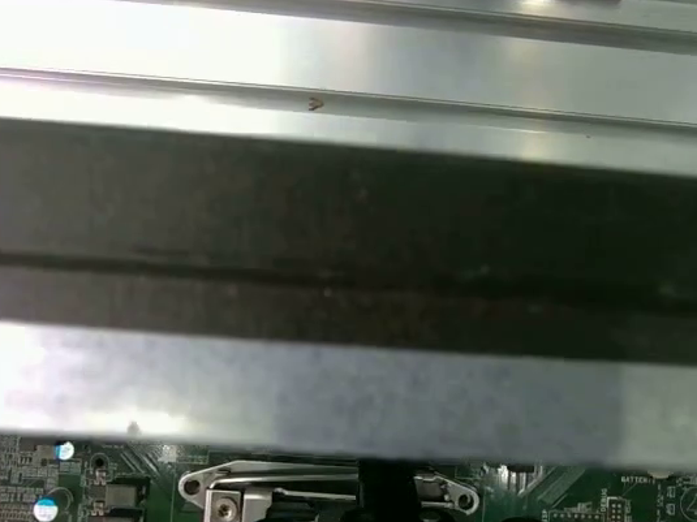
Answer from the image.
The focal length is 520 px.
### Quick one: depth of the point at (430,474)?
6.8 inches

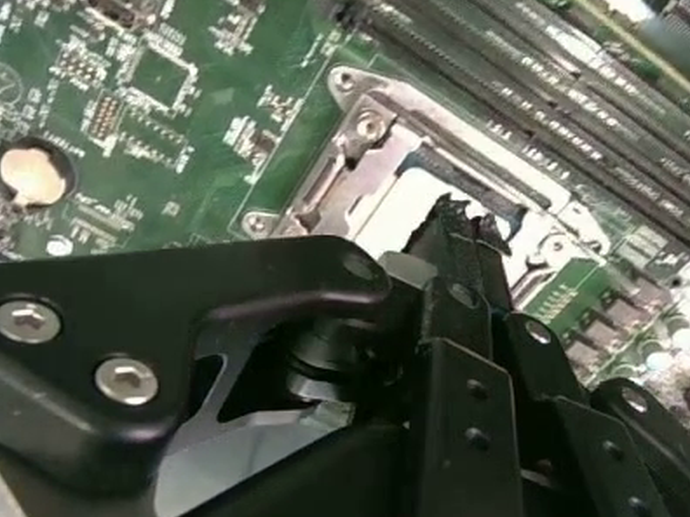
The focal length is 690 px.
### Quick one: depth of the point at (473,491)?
2.8 inches

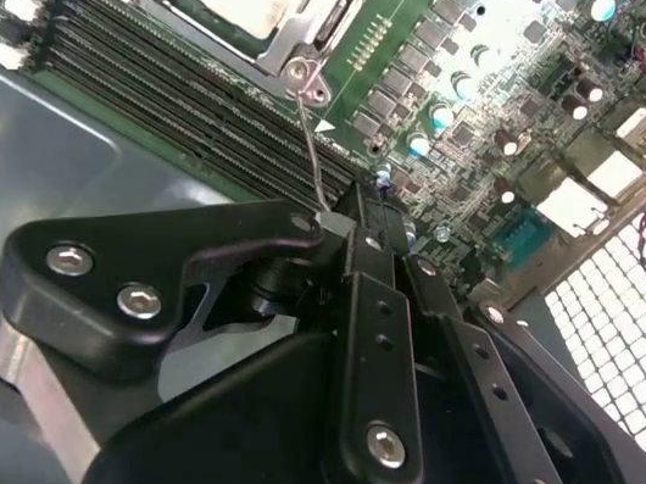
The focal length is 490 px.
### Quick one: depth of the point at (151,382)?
2.8 inches

